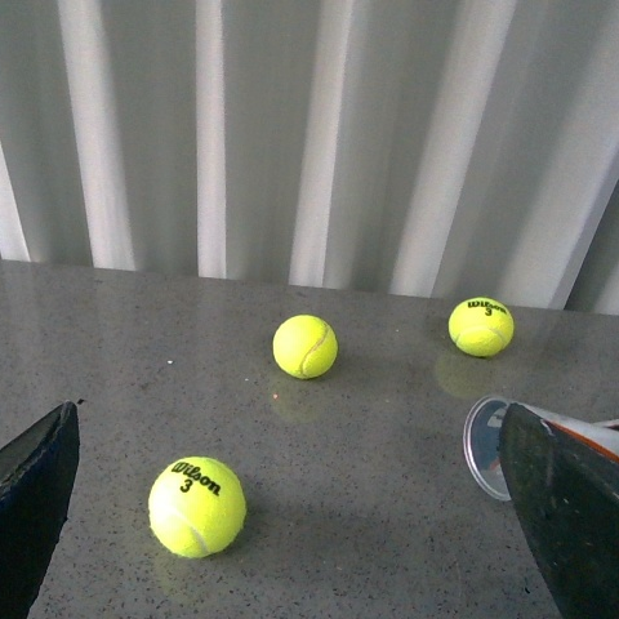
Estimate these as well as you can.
Let me know the depth of the tennis ball near (196, 497).
=> 34.1 cm
Determine if the tennis ball near (196, 497) is positioned left of the end effector. Answer yes or no.
=> yes
how about the tennis ball near (196, 497), up or down from the gripper's centerline in the gripper cam?
=> down
